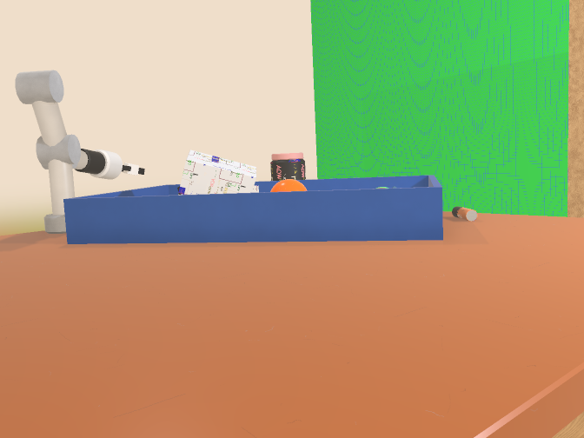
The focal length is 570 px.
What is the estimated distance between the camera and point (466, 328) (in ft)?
1.348

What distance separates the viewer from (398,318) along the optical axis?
1.453 ft

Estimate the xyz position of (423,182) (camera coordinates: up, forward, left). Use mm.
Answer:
(76, 1189, -272)

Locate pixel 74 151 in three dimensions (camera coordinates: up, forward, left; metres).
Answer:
(0.131, 1.107, 0.424)

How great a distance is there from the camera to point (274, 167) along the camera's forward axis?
4.415 ft

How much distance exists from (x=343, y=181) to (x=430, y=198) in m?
0.424

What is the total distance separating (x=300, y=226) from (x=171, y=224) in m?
0.207

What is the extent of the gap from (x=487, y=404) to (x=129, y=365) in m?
0.215

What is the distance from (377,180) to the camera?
47.57 inches

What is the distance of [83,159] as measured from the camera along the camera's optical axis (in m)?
1.313

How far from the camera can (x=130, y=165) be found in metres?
1.450

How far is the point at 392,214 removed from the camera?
825 millimetres

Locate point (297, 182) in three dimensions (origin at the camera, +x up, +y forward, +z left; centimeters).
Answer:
(7.1, 112.4, -1.1)

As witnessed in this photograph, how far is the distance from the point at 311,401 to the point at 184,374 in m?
0.088

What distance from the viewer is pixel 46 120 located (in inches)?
41.52

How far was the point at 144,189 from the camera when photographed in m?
1.193

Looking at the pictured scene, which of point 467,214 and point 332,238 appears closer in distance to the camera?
point 332,238

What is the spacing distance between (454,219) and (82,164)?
2.735 ft

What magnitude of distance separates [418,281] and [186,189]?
552 millimetres
